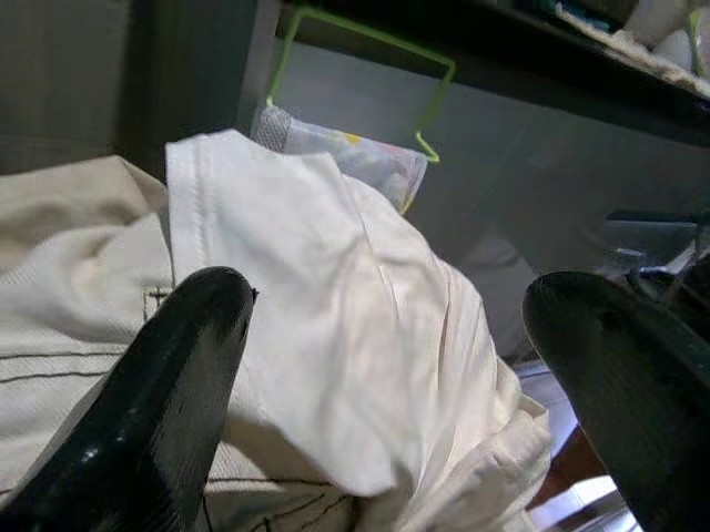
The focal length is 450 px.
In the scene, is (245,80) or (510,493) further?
(245,80)

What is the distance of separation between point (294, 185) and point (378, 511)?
0.391ft

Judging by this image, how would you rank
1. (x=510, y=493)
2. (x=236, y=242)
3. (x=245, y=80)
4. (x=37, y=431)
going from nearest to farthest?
(x=37, y=431) < (x=236, y=242) < (x=510, y=493) < (x=245, y=80)

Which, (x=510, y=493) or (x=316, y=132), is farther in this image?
(x=316, y=132)

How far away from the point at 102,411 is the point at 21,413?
2.31 inches

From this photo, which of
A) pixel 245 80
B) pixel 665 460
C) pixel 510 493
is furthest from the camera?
pixel 245 80

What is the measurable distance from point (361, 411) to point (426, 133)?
1.346 feet

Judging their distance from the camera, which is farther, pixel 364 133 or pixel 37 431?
pixel 364 133

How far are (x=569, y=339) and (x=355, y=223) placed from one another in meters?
0.104

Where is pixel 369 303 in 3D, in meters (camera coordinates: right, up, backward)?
(0.008, -0.016, -0.163)

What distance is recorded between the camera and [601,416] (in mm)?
82

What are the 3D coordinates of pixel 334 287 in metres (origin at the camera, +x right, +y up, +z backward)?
(-0.005, -0.010, -0.154)

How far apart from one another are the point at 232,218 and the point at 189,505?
0.088 metres

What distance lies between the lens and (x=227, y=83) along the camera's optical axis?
0.390 metres

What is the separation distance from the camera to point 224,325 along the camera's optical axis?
85 mm

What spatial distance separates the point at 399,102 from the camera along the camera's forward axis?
450mm

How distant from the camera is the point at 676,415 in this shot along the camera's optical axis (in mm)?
64

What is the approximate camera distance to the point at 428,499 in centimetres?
16.0

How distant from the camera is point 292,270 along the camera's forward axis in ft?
0.477

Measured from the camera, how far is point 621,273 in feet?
3.345

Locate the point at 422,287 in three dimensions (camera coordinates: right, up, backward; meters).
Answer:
(0.031, -0.012, -0.188)

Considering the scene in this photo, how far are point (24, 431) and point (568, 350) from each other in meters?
0.116

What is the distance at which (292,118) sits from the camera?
381 millimetres
